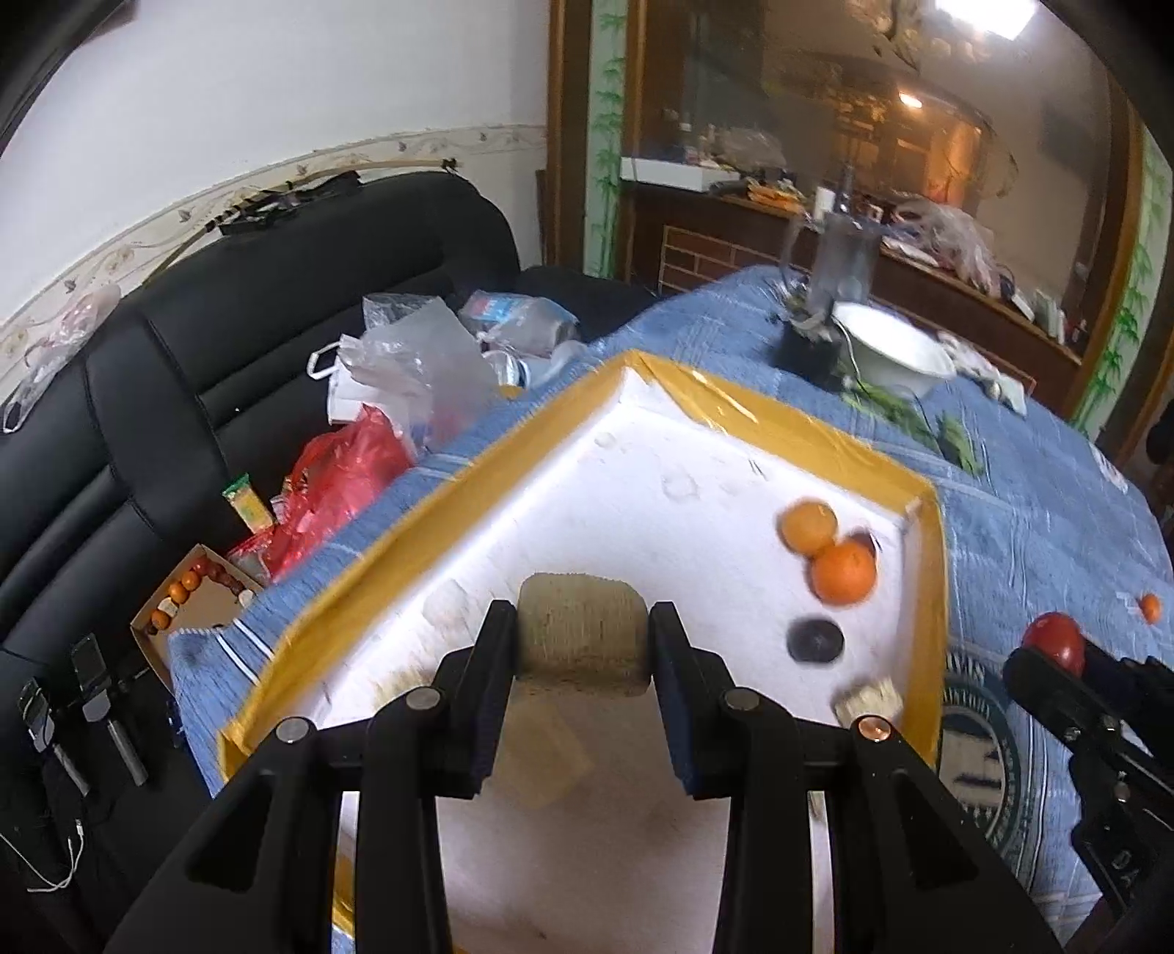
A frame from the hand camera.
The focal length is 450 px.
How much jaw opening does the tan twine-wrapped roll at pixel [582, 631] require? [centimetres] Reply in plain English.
From the image, the width of the tan twine-wrapped roll at pixel [582, 631] is estimated at 3.2 cm.
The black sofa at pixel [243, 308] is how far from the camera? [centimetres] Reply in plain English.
In camera coordinates, the black sofa at pixel [243, 308] has a depth of 57.9 cm.
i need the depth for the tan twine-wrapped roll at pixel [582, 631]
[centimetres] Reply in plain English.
Measured from the camera, the tan twine-wrapped roll at pixel [582, 631] is 10.6 cm away.
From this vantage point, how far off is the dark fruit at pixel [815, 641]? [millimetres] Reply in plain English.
Looking through the camera, the dark fruit at pixel [815, 641] is about 176 mm away.
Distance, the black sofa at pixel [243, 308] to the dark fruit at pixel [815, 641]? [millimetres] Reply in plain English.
The black sofa at pixel [243, 308] and the dark fruit at pixel [815, 641] sit about 899 mm from each other.
